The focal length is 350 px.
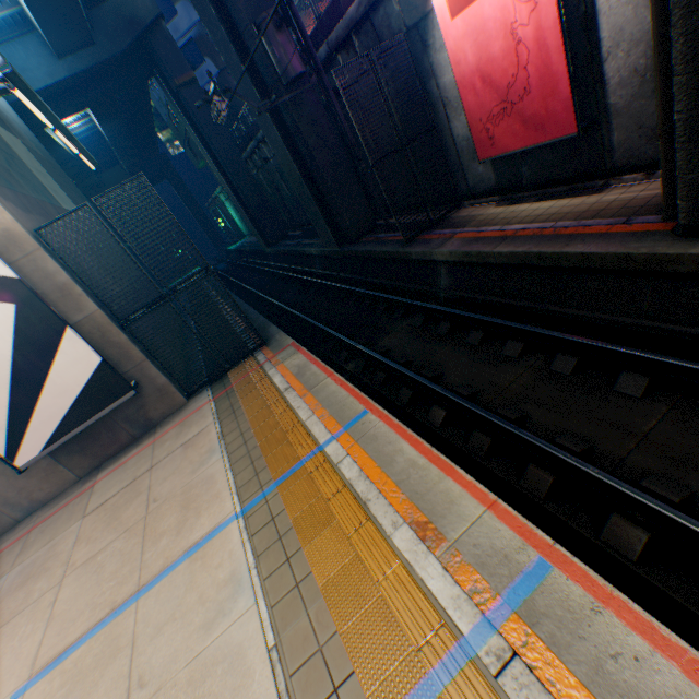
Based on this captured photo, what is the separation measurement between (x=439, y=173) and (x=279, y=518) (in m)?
10.6

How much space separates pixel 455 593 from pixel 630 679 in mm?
1145

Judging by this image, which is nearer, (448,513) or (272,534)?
(448,513)

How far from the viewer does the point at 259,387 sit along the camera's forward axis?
7.89 m

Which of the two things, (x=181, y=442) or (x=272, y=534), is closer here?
(x=272, y=534)

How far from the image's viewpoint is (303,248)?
1961 centimetres

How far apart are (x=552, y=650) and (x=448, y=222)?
1059 cm

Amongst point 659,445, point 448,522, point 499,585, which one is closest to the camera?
point 499,585

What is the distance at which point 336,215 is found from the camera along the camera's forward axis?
47.0ft

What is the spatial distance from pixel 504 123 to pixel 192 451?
9.92 meters

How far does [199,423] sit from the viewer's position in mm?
7867

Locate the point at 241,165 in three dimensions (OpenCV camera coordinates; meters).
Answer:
(-7.47, -12.78, 24.27)

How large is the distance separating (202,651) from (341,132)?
1646 centimetres

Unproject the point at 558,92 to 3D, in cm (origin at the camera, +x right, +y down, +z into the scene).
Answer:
(407, -500, 680)

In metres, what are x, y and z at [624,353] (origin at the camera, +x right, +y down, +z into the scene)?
(4.04, 0.06, 5.14)

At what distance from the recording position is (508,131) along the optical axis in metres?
8.09

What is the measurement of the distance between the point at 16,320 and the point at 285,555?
6.78 metres

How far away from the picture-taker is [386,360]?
7.95m

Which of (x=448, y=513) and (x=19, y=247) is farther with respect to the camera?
(x=19, y=247)

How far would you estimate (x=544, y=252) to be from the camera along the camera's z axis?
6754mm

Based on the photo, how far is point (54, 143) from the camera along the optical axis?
27.3 meters

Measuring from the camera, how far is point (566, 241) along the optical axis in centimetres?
663

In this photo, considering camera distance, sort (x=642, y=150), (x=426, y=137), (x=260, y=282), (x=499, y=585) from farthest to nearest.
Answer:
(x=260, y=282) > (x=426, y=137) > (x=642, y=150) > (x=499, y=585)
